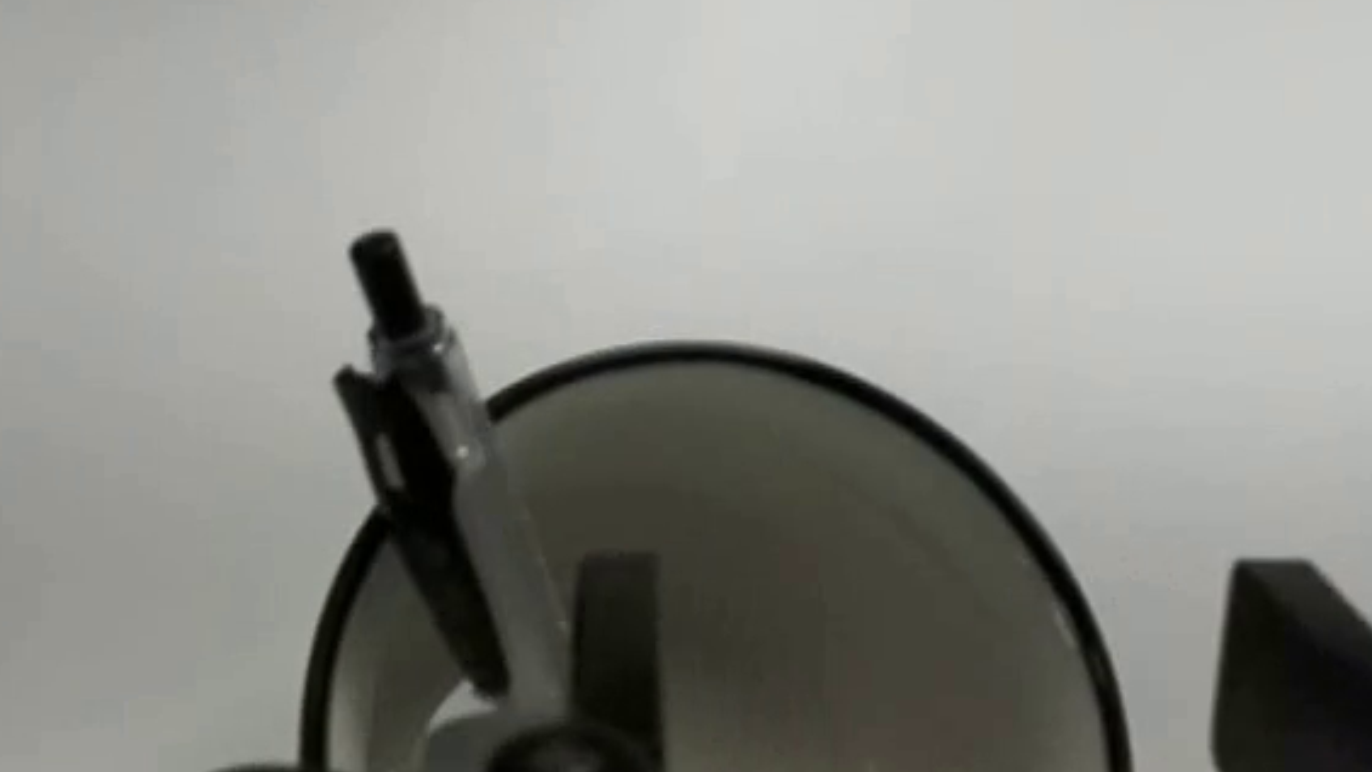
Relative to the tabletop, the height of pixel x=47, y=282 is 0.0 cm.
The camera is 27.3 cm above the tabletop.
